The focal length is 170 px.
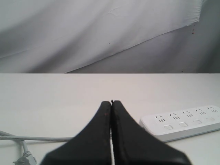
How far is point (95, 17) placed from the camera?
0.820 meters

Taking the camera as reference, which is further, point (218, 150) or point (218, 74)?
point (218, 74)

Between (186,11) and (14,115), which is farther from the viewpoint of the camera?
(186,11)

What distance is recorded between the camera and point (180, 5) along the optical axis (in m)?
0.883

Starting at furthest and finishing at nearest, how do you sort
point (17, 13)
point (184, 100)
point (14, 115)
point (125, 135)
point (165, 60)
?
point (165, 60) > point (17, 13) > point (184, 100) > point (14, 115) > point (125, 135)

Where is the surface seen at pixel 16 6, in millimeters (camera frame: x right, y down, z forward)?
(-393, -287, 719)

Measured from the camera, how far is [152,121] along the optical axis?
0.406 metres

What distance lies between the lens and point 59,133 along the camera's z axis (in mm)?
393

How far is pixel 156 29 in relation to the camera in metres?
0.918

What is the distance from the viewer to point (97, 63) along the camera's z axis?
926mm

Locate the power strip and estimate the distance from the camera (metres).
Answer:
[185,124], 0.405 metres

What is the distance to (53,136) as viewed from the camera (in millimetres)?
383

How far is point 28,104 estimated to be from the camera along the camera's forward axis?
48.7 centimetres

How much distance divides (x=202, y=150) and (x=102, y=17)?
679 millimetres

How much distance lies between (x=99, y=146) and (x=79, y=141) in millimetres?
10

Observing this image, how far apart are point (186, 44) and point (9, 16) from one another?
3.006 ft

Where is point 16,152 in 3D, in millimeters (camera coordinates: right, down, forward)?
(-184, 153, 337)

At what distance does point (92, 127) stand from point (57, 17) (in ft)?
2.583
